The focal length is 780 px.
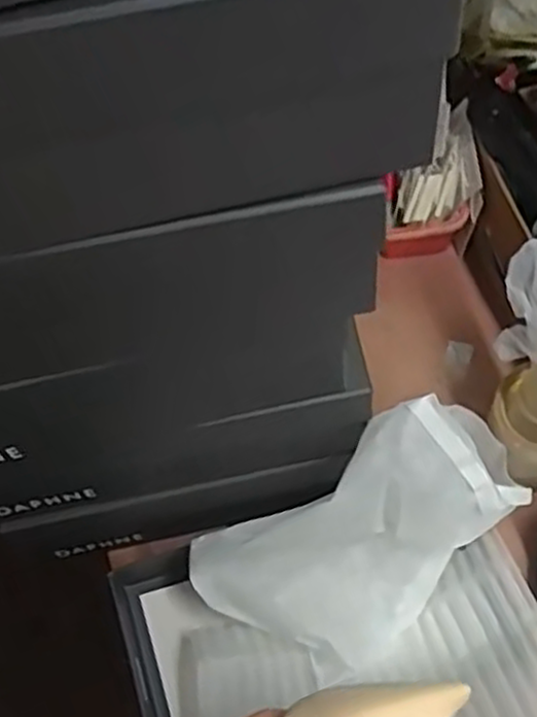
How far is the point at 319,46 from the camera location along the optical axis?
0.983ft

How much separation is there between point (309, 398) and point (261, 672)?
0.734ft

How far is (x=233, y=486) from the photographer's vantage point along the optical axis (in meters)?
0.62

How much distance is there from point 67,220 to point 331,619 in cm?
38.4

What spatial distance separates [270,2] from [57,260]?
14.2 centimetres

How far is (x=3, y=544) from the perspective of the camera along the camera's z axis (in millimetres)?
1440

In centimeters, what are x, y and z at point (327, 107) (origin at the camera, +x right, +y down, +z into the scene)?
(2.4, -8.9, 32.0)

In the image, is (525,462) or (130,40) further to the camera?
(525,462)

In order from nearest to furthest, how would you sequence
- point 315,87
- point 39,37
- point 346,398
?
point 39,37
point 315,87
point 346,398

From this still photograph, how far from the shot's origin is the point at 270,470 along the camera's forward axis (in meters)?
0.61

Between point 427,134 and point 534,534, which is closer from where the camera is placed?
point 427,134

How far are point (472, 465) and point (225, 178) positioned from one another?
0.943 feet

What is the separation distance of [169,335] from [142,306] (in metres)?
0.03

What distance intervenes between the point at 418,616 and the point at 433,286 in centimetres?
35.6

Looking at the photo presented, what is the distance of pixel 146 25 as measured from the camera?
0.28 metres

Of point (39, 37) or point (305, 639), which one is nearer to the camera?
point (39, 37)

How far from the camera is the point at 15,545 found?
4.739 feet

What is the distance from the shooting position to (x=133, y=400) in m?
0.49

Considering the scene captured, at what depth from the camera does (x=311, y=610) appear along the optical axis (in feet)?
1.98

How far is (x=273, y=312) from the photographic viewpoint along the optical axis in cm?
43.3

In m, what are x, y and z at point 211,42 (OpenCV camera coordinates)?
(-0.016, -0.098, 0.290)

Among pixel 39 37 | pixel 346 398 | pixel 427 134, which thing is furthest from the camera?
pixel 346 398

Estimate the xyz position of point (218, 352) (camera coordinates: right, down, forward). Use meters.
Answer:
(-0.026, 0.001, 0.454)
